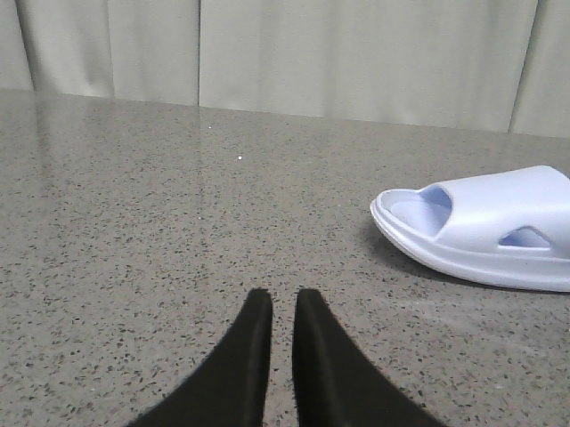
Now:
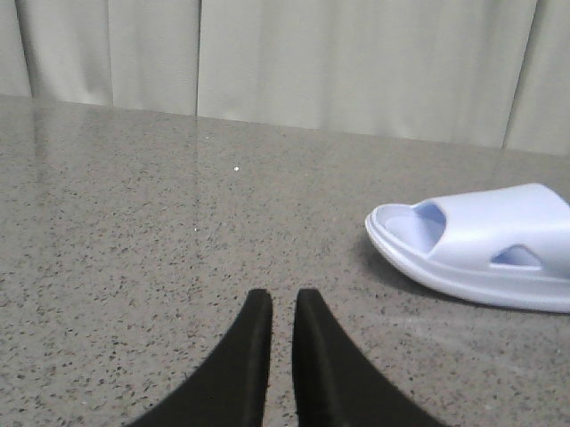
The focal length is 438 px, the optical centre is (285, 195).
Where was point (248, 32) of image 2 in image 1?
[248, 20]
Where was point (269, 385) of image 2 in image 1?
[277, 369]
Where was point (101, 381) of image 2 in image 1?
[110, 368]
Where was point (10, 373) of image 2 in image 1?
[18, 362]
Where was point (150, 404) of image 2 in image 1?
[159, 389]
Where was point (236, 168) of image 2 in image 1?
[239, 157]
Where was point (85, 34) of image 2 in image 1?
[84, 26]
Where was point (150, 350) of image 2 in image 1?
[158, 337]
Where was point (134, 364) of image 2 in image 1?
[141, 351]
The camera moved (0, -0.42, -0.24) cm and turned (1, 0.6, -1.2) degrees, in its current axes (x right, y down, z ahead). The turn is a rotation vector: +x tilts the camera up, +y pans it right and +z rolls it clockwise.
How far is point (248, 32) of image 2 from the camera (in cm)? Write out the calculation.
Match in image 1: (248, 20)
Lens distortion: small
Without the rotation = (248, 20) rotated by (-1, -0.6, 1.2) degrees = (247, 28)
Disparity in y = 28 - 32 = -4 px, too small to triangulate
Depth by eye ~ 56.9 cm
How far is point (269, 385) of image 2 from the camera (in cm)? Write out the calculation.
Match in image 1: (277, 369)
Lens distortion: small
Without the rotation = (277, 369) rotated by (-1, -0.6, 1.2) degrees = (269, 378)
Disparity in y = 378 - 385 = -7 px, too small to triangulate
Depth by eye ~ 20.3 cm
